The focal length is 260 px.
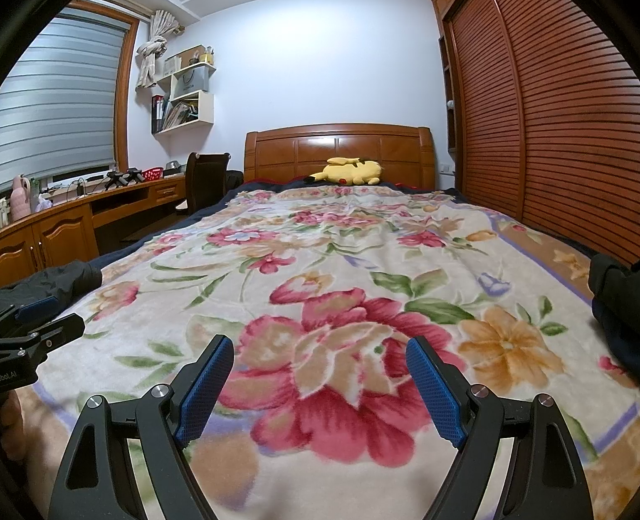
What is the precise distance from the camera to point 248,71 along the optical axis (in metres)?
1.714

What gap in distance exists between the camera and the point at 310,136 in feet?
5.861

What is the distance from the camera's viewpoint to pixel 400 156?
170.6cm

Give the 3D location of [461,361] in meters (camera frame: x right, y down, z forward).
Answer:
(0.151, 0.106, 0.228)

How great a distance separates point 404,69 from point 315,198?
4.554 feet

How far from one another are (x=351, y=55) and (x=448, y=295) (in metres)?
2.111

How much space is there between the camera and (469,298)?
34.7cm

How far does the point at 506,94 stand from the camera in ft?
2.076

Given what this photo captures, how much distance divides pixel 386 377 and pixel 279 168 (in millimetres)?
1852

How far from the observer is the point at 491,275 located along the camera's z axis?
39.2 cm

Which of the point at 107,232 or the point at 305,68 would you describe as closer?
the point at 107,232

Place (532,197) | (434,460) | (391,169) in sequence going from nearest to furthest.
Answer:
(434,460)
(532,197)
(391,169)

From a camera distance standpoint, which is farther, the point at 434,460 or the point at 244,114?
the point at 244,114

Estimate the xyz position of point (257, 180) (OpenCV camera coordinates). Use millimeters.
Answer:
(-461, -595, 1811)

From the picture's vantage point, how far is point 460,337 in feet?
0.876

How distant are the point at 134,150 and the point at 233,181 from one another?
3.184 ft

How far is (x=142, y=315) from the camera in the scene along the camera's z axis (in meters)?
0.325

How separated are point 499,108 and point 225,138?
2007mm

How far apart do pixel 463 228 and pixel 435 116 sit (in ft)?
5.078

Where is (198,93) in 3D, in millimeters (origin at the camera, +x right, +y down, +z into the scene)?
(-1005, -1397, 1636)

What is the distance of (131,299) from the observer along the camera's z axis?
368mm

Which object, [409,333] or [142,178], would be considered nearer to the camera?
[409,333]

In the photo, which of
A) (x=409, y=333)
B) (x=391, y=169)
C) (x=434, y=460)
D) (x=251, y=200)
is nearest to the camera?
(x=434, y=460)
